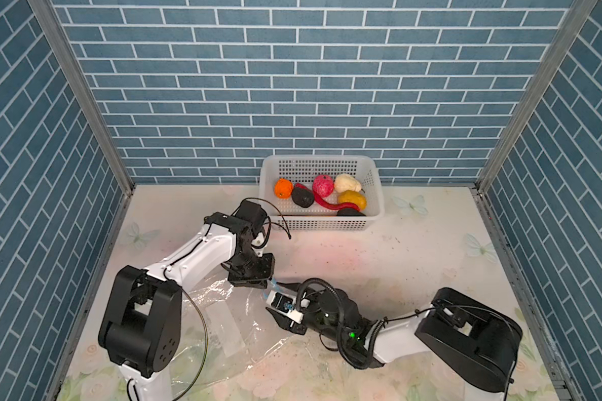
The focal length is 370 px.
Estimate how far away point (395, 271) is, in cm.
103.0
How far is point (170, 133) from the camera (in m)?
1.111
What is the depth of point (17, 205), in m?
0.770
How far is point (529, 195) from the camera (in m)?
1.047
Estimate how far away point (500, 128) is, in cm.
111.1
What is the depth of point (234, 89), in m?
1.005
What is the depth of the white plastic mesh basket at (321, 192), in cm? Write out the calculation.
Endpoints: (321, 154), (321, 230)
Real size: about 24.2 cm
Size in pixels = 230 - 154 = 76 px
Distance from the camera = focal length * real size / size in pixels = 370 * 24.2 / 76 = 117.8 cm
